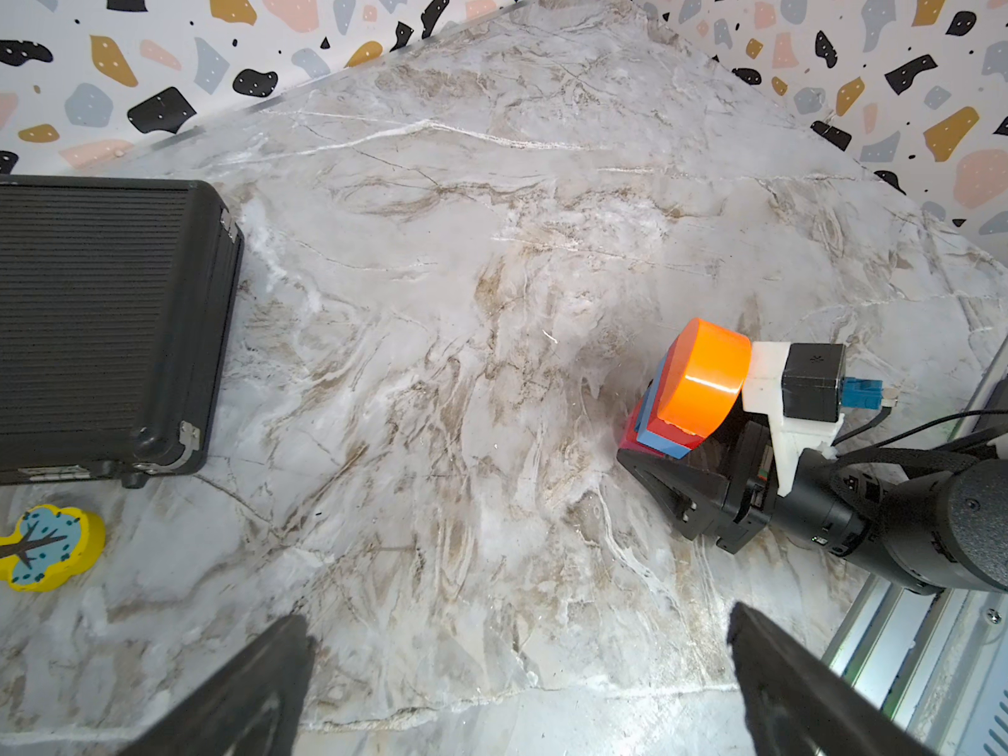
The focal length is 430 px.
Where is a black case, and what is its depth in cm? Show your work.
Position in the image: (79, 276)
Edge pixels: (82, 178), (82, 478)
Size in the image = 478 - 178 = 300 px
Real size ≈ 20.7 cm
Distance = focal length · real size / size in the image = 430 · 20.7 / 300 = 29.7 cm
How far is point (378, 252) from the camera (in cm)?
40.5
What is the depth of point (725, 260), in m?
0.45
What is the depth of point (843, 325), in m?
0.43
